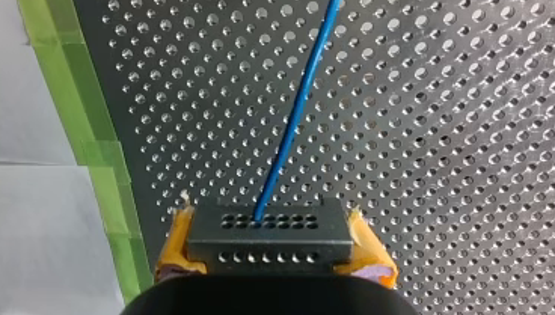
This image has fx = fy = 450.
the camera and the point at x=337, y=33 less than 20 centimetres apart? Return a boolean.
False
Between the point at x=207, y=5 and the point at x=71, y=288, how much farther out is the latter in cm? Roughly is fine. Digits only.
18
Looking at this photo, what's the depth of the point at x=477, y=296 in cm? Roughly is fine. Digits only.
46
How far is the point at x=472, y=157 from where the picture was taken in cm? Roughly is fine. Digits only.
39
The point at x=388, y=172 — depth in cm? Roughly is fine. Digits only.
41
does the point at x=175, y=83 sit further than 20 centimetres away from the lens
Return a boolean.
True
